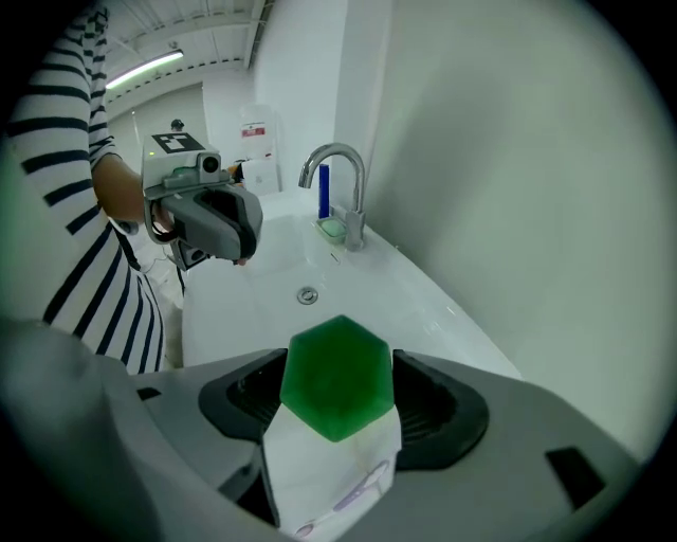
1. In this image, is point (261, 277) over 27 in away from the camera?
no
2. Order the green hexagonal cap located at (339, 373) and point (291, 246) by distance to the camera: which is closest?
The green hexagonal cap located at (339, 373), by the look of it.
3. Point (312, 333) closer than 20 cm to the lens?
yes
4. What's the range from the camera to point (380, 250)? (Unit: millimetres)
Around 407 mm.
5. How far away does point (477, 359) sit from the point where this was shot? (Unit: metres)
Approximately 0.236 m.
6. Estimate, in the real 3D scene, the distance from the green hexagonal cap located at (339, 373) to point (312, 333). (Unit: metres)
Roughly 0.026 m in a straight line.
